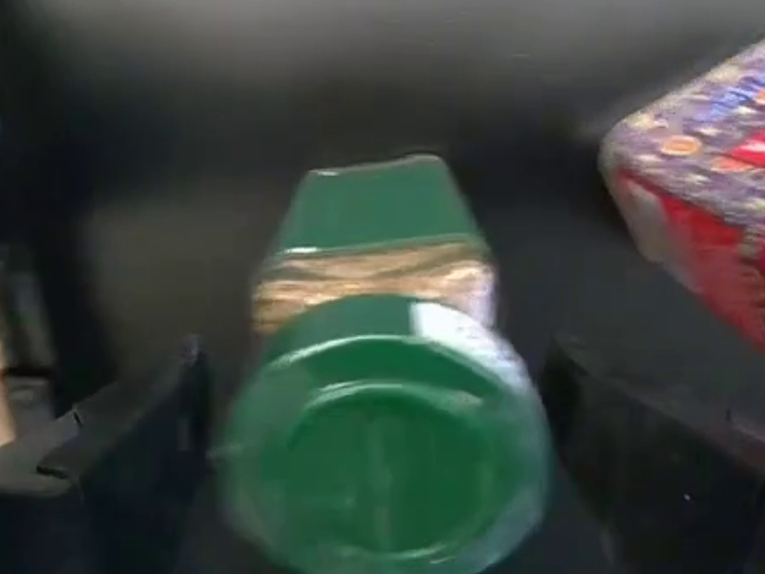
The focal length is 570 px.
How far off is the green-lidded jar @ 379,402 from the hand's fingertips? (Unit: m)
0.033 m
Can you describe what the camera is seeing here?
A shiny green item with a round end and a gold band is in the middle of a blurry close-up, between the dark gripper fingers. A red and purple patterned item is partly in view on the right. The surface behind them is dark grey.
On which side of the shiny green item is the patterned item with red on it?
The patterned item is to the right of the green item.
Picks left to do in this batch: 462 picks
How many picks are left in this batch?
462 picks
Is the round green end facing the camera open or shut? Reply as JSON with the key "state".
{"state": "shut"}
